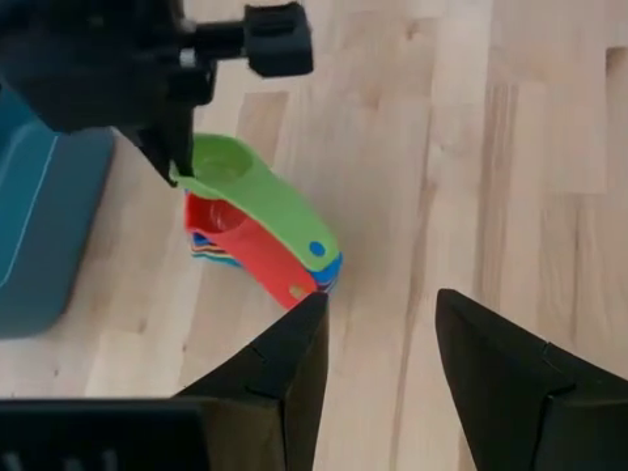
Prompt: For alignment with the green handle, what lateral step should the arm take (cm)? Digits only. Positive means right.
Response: -8.2

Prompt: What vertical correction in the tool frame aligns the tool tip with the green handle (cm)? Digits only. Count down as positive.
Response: -0.1

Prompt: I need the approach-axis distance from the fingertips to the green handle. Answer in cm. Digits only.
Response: 16.9

